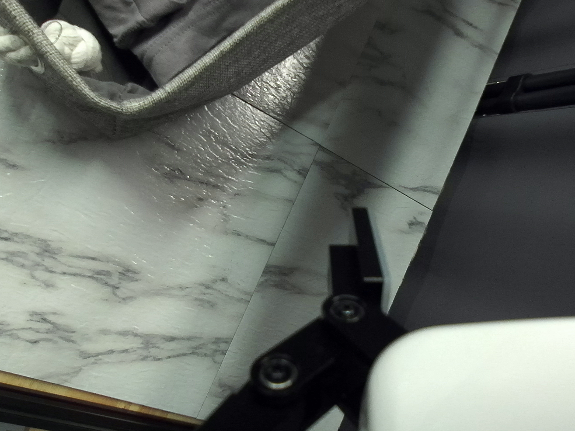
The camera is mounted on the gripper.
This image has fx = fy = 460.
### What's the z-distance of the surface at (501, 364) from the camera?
Along the camera's viewing axis, the surface at (501, 364) is 2.8 in out.

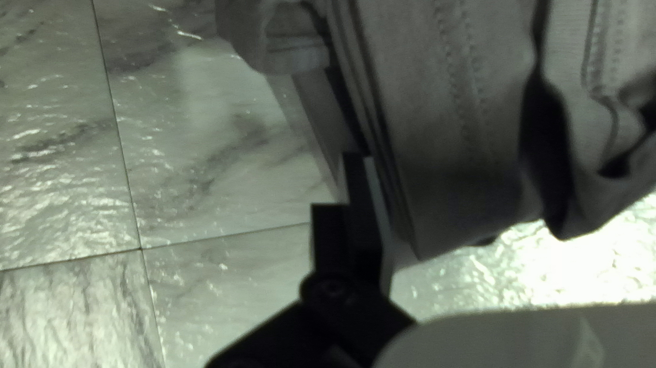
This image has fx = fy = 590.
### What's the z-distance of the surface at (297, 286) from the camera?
Along the camera's viewing axis, the surface at (297, 286) is 7.6 in out.

